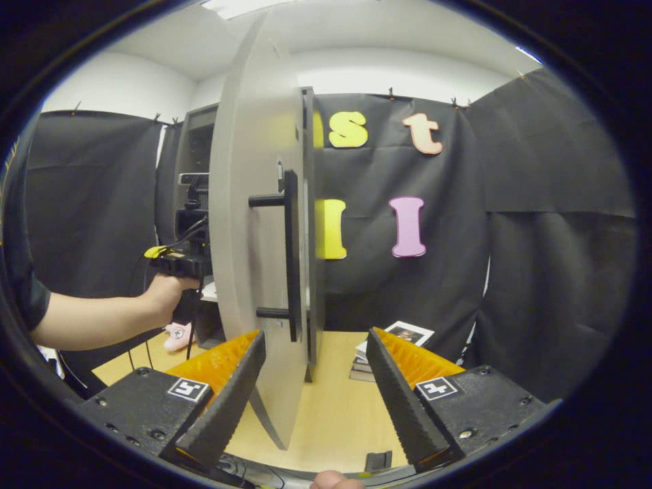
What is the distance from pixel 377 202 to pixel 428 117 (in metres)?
0.635

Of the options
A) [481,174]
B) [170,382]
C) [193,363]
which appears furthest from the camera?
[481,174]

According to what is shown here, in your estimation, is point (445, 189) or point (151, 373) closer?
point (151, 373)

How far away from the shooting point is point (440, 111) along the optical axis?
2.824 feet

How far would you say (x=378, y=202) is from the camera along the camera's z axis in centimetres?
97.7

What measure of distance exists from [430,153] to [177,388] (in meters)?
1.187

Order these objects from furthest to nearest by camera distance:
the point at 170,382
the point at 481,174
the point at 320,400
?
the point at 481,174 → the point at 320,400 → the point at 170,382

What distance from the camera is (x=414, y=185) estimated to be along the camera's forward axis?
94.4cm

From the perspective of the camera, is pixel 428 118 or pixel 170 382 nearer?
pixel 170 382

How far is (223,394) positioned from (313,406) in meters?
0.591

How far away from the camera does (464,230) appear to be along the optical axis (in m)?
0.924

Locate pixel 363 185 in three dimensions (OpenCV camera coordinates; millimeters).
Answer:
(180, -313, 980)

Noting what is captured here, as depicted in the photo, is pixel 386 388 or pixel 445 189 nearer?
pixel 386 388

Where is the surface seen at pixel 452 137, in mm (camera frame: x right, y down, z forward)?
(669, -631, 866)

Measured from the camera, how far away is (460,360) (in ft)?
3.252

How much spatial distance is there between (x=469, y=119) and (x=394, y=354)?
1.354m

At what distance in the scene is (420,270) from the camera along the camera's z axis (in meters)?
0.978

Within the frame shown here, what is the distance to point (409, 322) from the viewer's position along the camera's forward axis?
3.308 feet

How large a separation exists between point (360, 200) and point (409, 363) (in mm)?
949

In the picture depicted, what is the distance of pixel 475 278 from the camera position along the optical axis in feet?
3.073

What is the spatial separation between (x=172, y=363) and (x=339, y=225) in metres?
0.957

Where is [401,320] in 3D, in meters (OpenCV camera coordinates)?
(0.396, 0.442, 1.012)

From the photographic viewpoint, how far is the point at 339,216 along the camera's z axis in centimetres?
101.1
